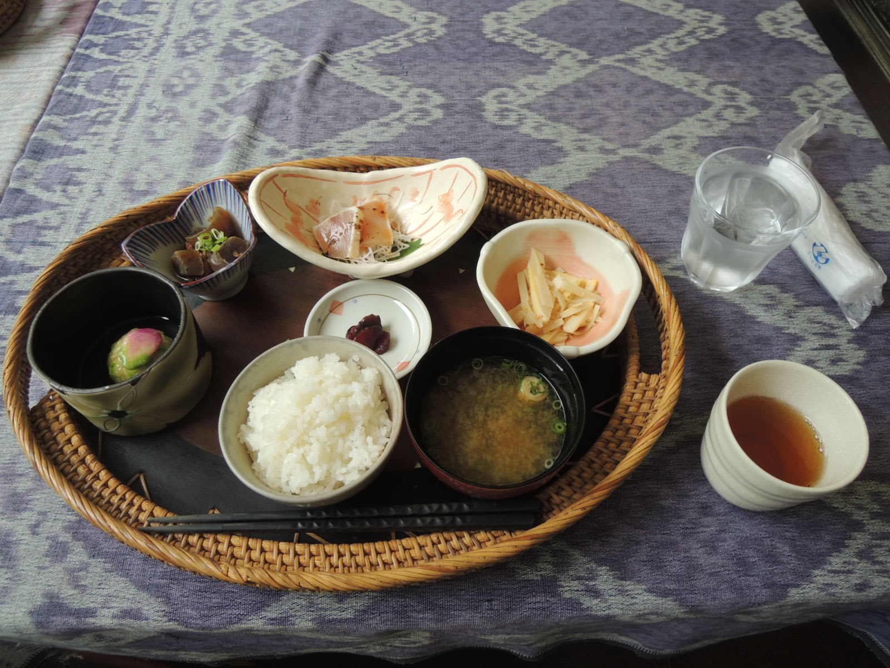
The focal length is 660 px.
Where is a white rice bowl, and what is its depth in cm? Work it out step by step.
Position in the image: (318, 426)
Opposite edges: (252, 467), (380, 385)
Span in pixels = √((380 − 252)² + (467 − 385)²) = 152 px
Real span ≈ 8.2 cm
Depth = focal length × real span / span in pixels = 660 × 8.2 / 152 = 35.6 cm
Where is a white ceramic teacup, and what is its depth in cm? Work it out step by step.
Position in the image: (806, 403)
Opposite edges: (705, 468), (856, 408)
Span in pixels = √((856 − 705)² + (468 − 408)²) = 162 px
Real span ≈ 8.8 cm
Depth = focal length × real span / span in pixels = 660 × 8.8 / 162 = 35.9 cm
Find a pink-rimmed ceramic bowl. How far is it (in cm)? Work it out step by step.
Position in the image: (403, 191)
Opposite edges: (253, 211), (480, 206)
Span in pixels = √((480 − 253)² + (211 − 206)²) = 227 px
Real span ≈ 15.7 cm
Depth = focal length × real span / span in pixels = 660 × 15.7 / 227 = 45.6 cm
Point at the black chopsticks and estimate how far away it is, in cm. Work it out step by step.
Position in the image: (363, 519)
Opposite edges: (142, 526), (538, 512)
Span in pixels = √((538 − 142)² + (526 − 512)²) = 396 px
Real span ≈ 21.1 cm
Depth = focal length × real span / span in pixels = 660 × 21.1 / 396 = 35.2 cm
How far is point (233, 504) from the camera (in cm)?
37.3
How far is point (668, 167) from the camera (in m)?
0.563
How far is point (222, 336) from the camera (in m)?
0.427
